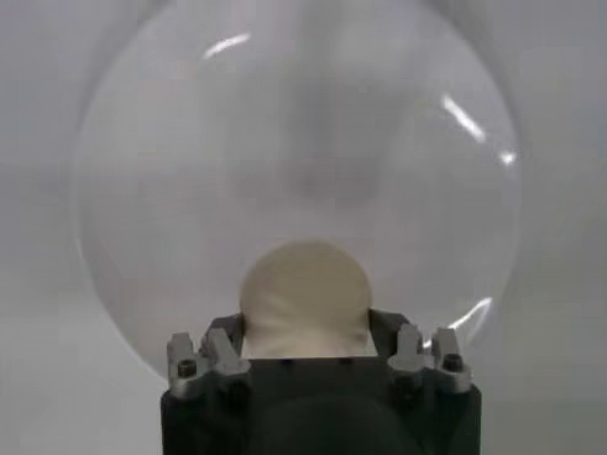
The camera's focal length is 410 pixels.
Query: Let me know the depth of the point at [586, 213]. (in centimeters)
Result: The camera is 33.7 cm from the point at [586, 213].
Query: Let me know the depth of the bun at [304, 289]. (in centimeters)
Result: The camera is 22.4 cm from the bun at [304, 289].
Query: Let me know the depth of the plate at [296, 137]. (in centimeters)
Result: The camera is 30.5 cm from the plate at [296, 137].
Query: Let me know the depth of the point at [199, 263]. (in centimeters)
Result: The camera is 30.0 cm from the point at [199, 263].
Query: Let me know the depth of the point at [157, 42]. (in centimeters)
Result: The camera is 27.3 cm from the point at [157, 42].
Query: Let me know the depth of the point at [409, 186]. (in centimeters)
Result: The camera is 31.5 cm from the point at [409, 186].
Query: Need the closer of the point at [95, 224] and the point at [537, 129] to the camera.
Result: The point at [95, 224] is the nearer one.
